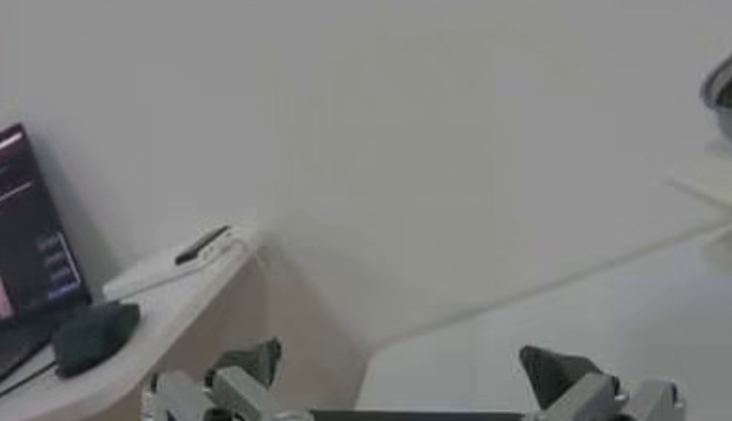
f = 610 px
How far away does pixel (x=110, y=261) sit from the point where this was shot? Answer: Roughly 828 millimetres from the viewpoint.
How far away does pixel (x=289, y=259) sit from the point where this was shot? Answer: Roughly 778 millimetres from the viewpoint.
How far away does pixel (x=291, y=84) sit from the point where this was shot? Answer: Roughly 714 millimetres from the viewpoint.
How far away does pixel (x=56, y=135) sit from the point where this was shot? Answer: Roughly 791 millimetres from the viewpoint.
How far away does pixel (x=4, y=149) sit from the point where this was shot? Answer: Roughly 799 millimetres from the viewpoint.
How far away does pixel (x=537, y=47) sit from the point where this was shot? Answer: Roughly 652 millimetres from the viewpoint.
